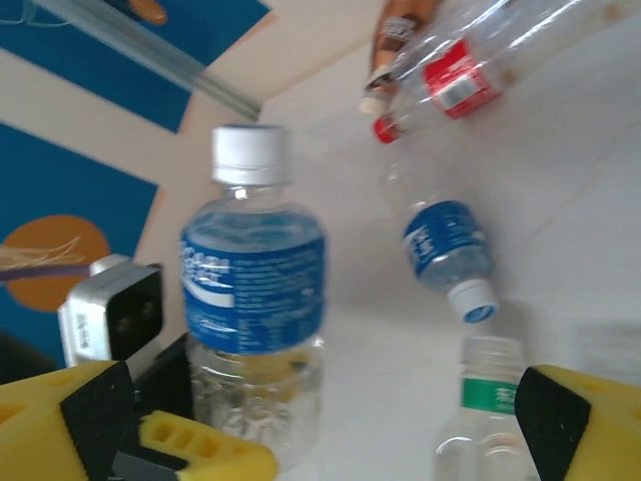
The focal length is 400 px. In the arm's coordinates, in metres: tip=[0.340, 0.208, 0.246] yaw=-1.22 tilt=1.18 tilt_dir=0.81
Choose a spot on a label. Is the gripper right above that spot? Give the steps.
Label: at (252, 303)
Where the gripper would land: (609, 431)
Gap right in the picture ≈ -0.050 m
Gap up in the picture ≈ 0.036 m
Picture right, in the arm's axes = (cos(yaw), sin(yaw)) = (cos(-1.22), sin(-1.22)) = (0.344, -0.939)
Picture up, in the arm's axes = (-sin(yaw), cos(yaw)) = (0.939, 0.344)
Move = gap right · picture right + gap up · picture up = -0.050 · (0.344, -0.939) + 0.036 · (0.939, 0.344) = (0.017, 0.059) m
Goal = tip + move = (0.340, 0.208) + (0.017, 0.059) = (0.357, 0.267) m
Distance to move = √(0.017² + 0.059²) = 0.061 m
Lined up (within 0.02 m)? 0.061 ≥ 0.02, so no
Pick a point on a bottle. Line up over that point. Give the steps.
Bottle: at (252, 246)
Where the gripper would land: (609, 431)
Gap right in the picture ≈ -0.040 m
Gap up in the picture ≈ 0.054 m
Picture right, in the arm's axes = (cos(yaw), sin(yaw)) = (cos(-1.22), sin(-1.22)) = (0.344, -0.939)
Picture up, in the arm's axes = (-sin(yaw), cos(yaw)) = (0.939, 0.344)
Move = gap right · picture right + gap up · picture up = -0.040 · (0.344, -0.939) + 0.054 · (0.939, 0.344) = (0.037, 0.056) m
Goal = tip + move = (0.340, 0.208) + (0.037, 0.056) = (0.377, 0.264) m
Distance to move = √(0.037² + 0.056²) = 0.067 m
Lined up before moving (within 0.02 m)? 0.067 ≥ 0.02, so no
